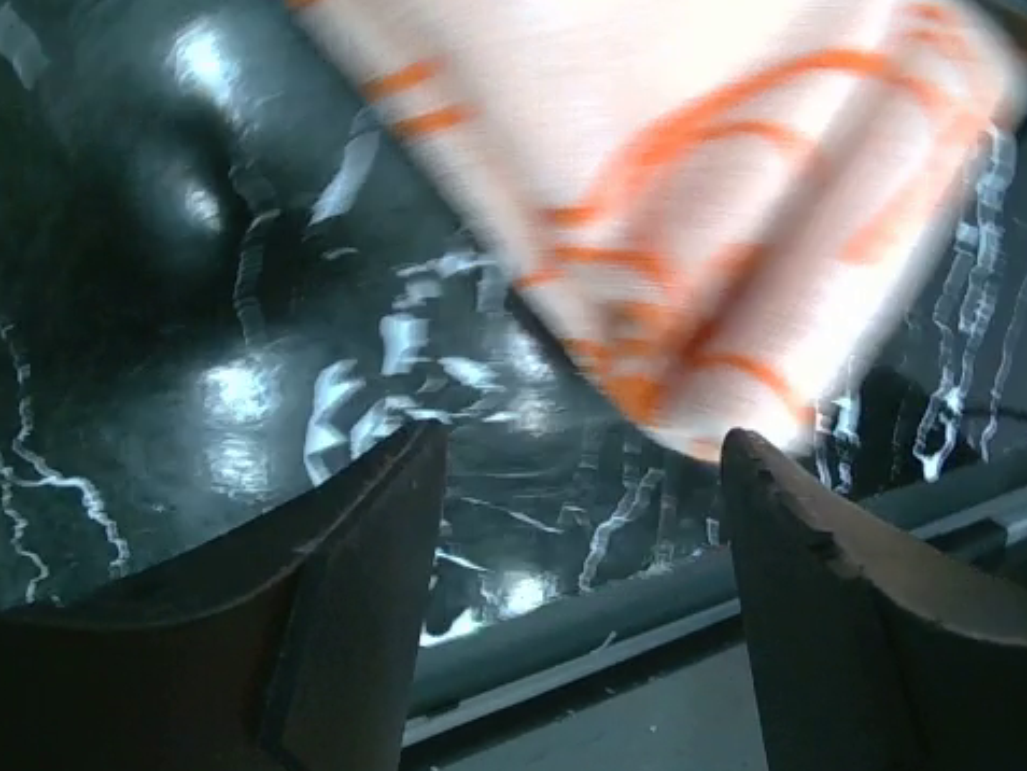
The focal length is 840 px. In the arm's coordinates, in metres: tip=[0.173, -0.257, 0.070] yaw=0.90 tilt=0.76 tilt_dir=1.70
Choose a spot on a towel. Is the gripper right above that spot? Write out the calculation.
Towel: pixel (672, 57)
Spot straight below the gripper: (433, 347)
Error right in the picture ~ 0.050 m
Error up in the picture ~ 0.066 m
Picture right, in the arm's axes = (cos(yaw), sin(yaw)) = (cos(0.90), sin(0.90)) = (0.622, 0.783)
Picture up, in the arm's axes = (-sin(yaw), cos(yaw)) = (-0.783, 0.622)
Move = error right * picture right + error up * picture up = 0.050 * (0.622, 0.783) + 0.066 * (-0.783, 0.622) = (-0.021, 0.080) m
Goal = tip + move = (0.173, -0.257) + (-0.021, 0.080) = (0.152, -0.177) m
Distance to move = sqrt((-0.021)**2 + 0.080**2) = 0.083 m
Lined up (within 0.02 m)? 0.083 >= 0.02, so no
